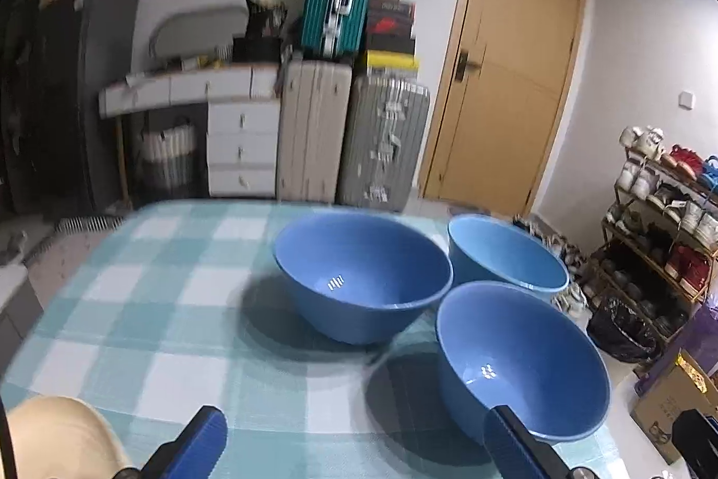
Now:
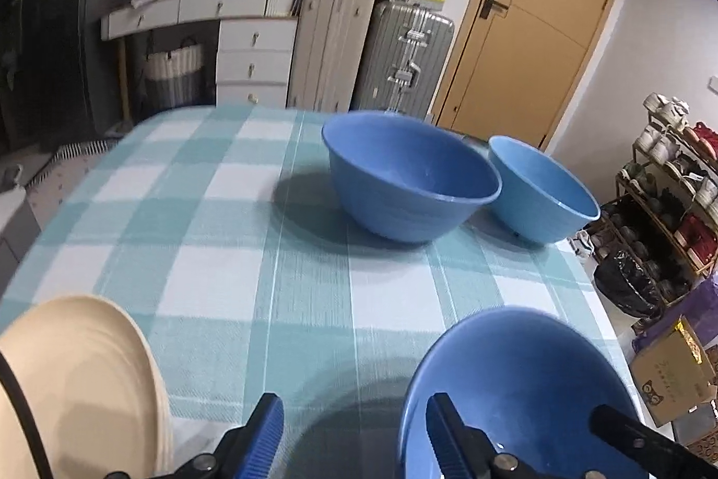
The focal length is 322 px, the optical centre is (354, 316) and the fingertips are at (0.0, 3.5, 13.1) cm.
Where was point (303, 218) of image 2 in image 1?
[267, 324]
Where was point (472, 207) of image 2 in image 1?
[419, 310]
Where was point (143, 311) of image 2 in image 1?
[124, 413]
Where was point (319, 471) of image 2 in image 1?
out of view
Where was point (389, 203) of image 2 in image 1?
[338, 315]
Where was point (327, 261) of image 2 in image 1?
[286, 369]
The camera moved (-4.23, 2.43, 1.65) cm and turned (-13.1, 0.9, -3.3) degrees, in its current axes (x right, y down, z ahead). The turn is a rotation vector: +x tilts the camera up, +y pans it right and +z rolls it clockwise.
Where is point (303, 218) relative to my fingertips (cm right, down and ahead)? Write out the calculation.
Same point in image 1: (267, 324)
Lens distortion: small
Without the rotation = (267, 324) rotated by (13.1, -0.9, 3.3) degrees = (261, 244)
Parallax in x = 261 - 303 = -42 px
Pixels from centre = 261 - 354 = -93 px
Depth = (focal length * move right - pixels from centre * move ahead) / parallax = (322 * (-4.23) - (-93) * 1.65) / (-42) = (-1362.06 - (-153.45)) / (-42) = -1208.61 / (-42) = 28.8 cm
Right of the camera: about -4.8 cm
Down from the camera: about -9.2 cm
From the fingertips = (right, down, depth) - fingertips = (-4.8, -9.2, 28.8) - (0.0, 3.5, 13.1) = (-4.8, -12.7, 15.7) cm
Would closing now pinch that exact spot? no
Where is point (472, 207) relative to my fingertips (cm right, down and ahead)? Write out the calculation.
Same point in image 1: (419, 310)
Lens distortion: too large to triangulate
Estimated depth: about 22.3 cm
Right of the camera: about 8.9 cm
Down from the camera: about -8.2 cm
From the fingertips = (right, down, depth) - fingertips = (8.9, -8.2, 22.3) - (0.0, 3.5, 13.1) = (8.9, -11.7, 9.2) cm
Would closing now pinch that exact spot? no
